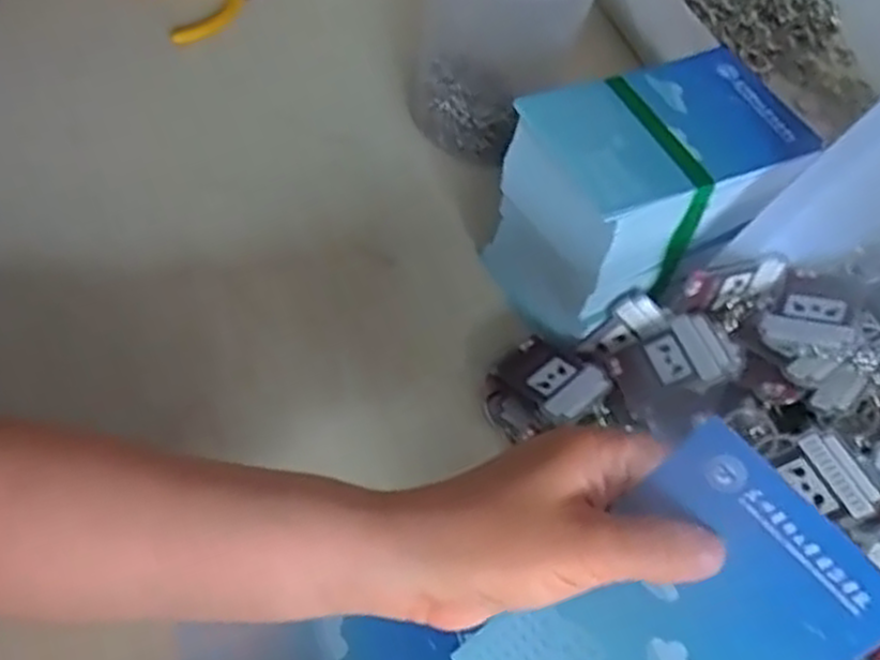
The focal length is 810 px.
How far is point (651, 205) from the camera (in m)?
0.40
